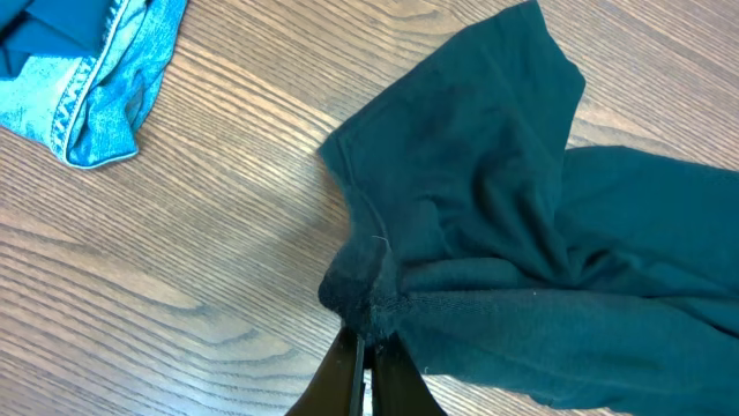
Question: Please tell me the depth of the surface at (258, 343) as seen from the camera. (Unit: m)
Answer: 0.260 meters.

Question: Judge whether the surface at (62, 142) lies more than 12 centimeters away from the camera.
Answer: Yes.

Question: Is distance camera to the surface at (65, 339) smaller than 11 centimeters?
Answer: No.

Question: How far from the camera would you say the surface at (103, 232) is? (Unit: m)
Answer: 0.254 meters.

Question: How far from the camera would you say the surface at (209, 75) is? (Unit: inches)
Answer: 10.8 inches.

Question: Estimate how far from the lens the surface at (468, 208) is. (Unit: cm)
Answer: 27.9 centimeters.

